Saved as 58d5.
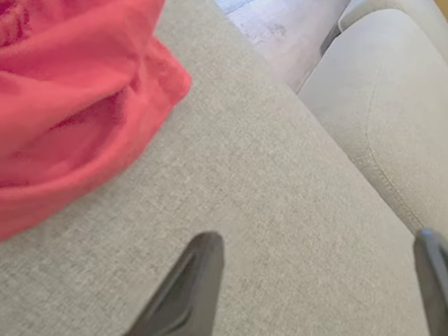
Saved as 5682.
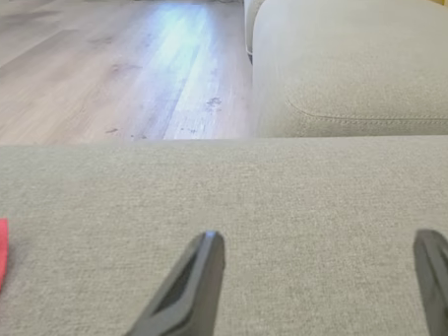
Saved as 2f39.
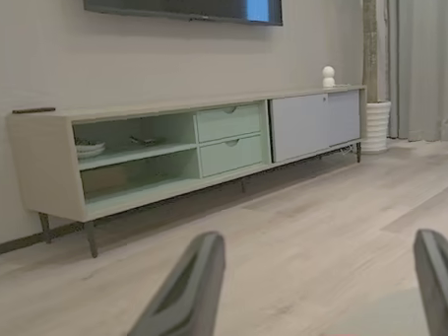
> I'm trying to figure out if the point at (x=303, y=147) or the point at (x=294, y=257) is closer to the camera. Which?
The point at (x=294, y=257).
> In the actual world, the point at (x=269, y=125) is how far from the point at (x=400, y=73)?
80.0in.
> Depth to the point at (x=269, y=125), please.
95.0in.
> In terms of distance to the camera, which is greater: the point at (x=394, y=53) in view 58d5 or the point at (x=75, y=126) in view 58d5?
The point at (x=394, y=53) in view 58d5.
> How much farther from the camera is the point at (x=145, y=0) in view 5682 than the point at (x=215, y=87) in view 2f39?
39.7in.
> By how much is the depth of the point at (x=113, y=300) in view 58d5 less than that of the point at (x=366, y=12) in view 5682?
34.6in.
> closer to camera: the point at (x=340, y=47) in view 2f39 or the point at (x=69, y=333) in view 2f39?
The point at (x=69, y=333) in view 2f39.
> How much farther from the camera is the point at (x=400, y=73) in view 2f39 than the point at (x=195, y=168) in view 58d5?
144.1in.
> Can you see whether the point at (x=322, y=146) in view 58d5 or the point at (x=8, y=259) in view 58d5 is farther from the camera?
The point at (x=322, y=146) in view 58d5.
